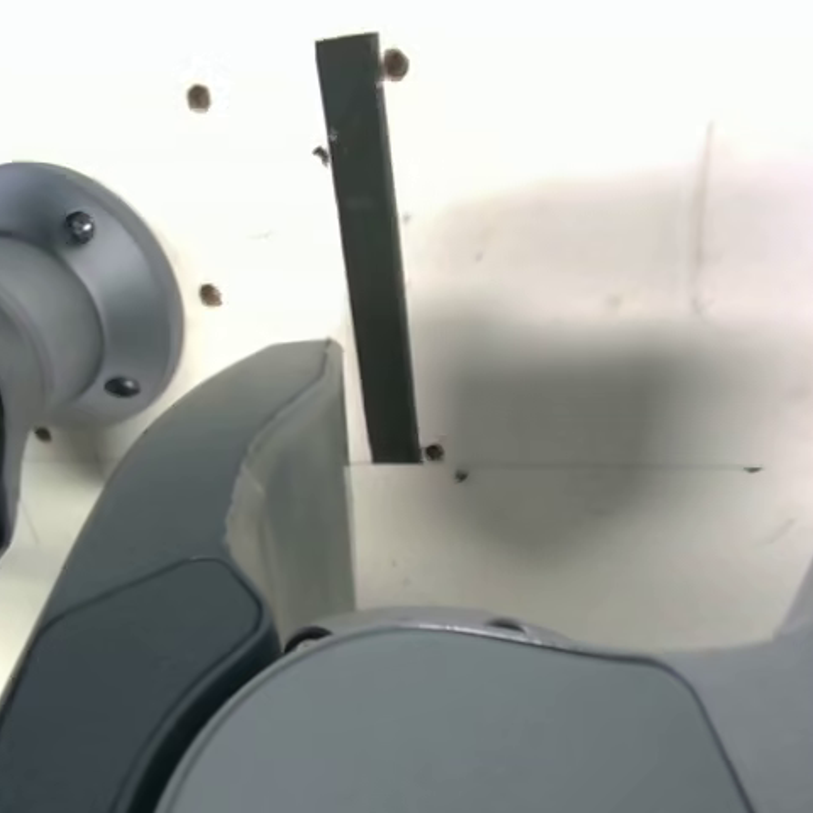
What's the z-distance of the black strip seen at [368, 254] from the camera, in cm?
22.5 cm
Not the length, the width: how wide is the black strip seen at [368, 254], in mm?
19 mm
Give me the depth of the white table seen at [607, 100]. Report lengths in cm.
18.9 cm
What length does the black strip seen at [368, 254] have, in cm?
14.9 cm
